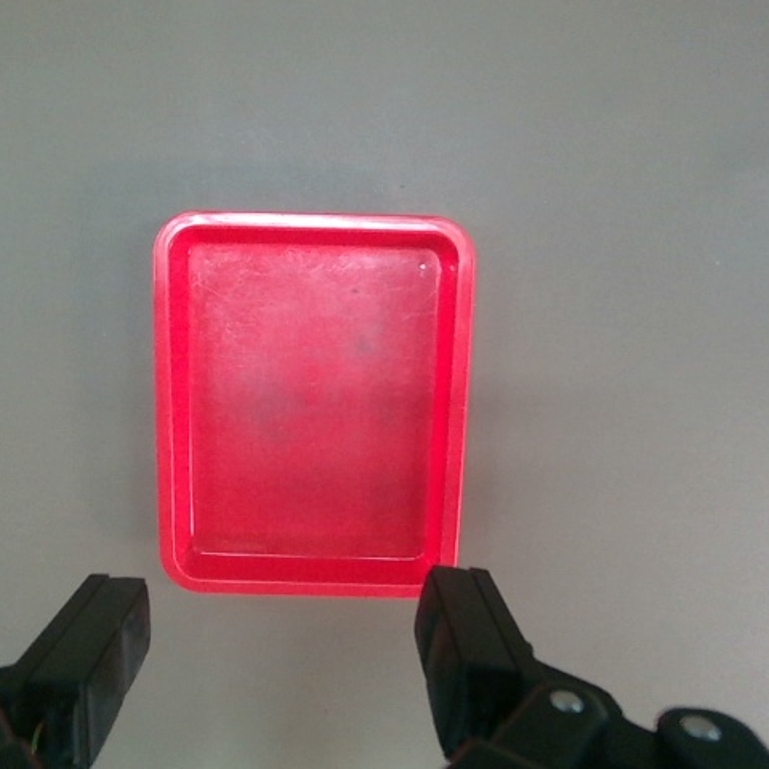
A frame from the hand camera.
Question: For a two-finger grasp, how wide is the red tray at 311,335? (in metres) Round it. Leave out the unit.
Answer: 0.26

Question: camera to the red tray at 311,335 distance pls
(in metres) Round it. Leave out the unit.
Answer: 0.55

